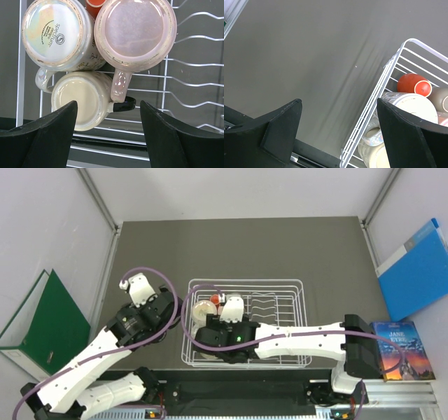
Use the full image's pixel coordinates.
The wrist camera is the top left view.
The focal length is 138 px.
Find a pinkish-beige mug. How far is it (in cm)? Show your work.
Position in the image: (134, 33)
Edges: (99, 51), (169, 51)
Apparent span = 169 − 99 = 70 px
Real span ≈ 7.2 cm
Depth = focal length × real span / apparent span = 138 × 7.2 / 70 = 14.2 cm
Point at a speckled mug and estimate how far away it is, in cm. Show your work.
Position in the image: (56, 33)
Edges: (26, 51), (93, 30)
Apparent span = √((93 − 26)² + (51 − 30)²) = 70 px
Real span ≈ 8.1 cm
Depth = focal length × real span / apparent span = 138 × 8.1 / 70 = 16.0 cm
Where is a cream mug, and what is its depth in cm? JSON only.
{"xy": [82, 101], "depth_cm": 18.5}
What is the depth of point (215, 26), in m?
0.247
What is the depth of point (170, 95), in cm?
26.4
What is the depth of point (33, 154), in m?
0.064
